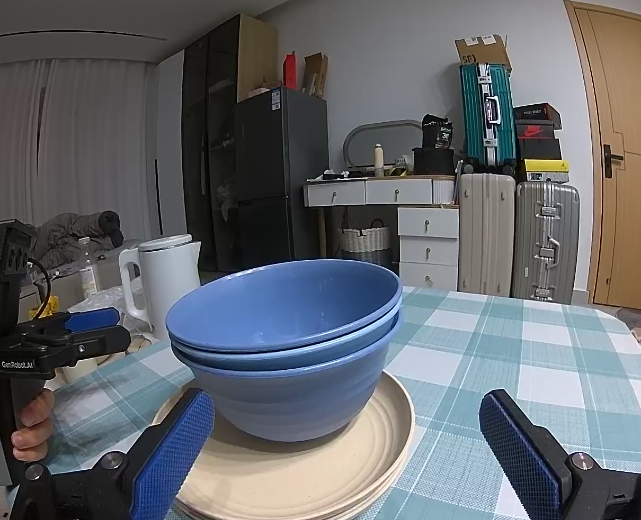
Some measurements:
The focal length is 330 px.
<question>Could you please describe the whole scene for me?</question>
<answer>A room is seen from across a table with a checked cloth, where blue bowls rest on cream plates near a white kettle. Behind it are a dark refrigerator, a white dressing table with a mirror, and suitcases stacked with boxes beside a wooden door. Pale curtains hang on the left, and black gripper fingers with blue pads are visible in the foreground.</answer>
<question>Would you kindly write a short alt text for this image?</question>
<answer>Stacked blue bowls sit on cream plates on a checked tablecloth, with a gripper's fingers reaching in from either side.</answer>
<question>I'd like to know which is nearer the camera: the white kettle at pixel column 162, row 279 or the checked table at pixel column 516, row 353.</question>
<answer>The checked table</answer>
<question>what's the gap in depth from the surface at column 324, row 474 to the surface at column 607, row 215</question>
<answer>1.41 m</answer>
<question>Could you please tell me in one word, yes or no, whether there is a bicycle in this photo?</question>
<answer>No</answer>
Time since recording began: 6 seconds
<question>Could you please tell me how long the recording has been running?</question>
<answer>The recording has been running for 6 seconds.</answer>
